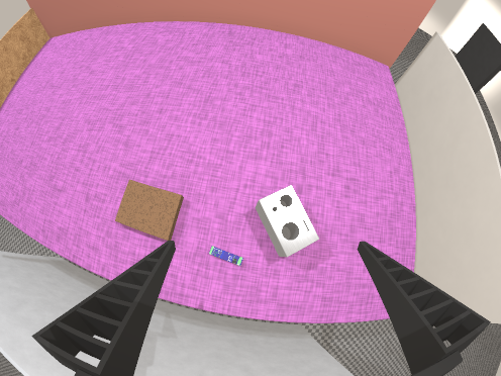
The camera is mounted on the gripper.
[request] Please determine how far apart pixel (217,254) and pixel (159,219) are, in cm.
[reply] 14.3 centimeters.
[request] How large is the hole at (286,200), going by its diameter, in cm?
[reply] 2.4 centimeters.
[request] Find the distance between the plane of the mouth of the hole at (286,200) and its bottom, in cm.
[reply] 4.9 centimeters.
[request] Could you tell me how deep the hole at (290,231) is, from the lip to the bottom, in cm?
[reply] 6.5 centimeters.
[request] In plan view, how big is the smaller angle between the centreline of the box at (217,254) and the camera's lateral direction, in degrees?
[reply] 20°.
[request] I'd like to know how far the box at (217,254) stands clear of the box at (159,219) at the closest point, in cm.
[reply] 8.8 centimeters.
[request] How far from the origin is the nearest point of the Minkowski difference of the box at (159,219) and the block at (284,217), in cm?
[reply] 16.0 centimeters.
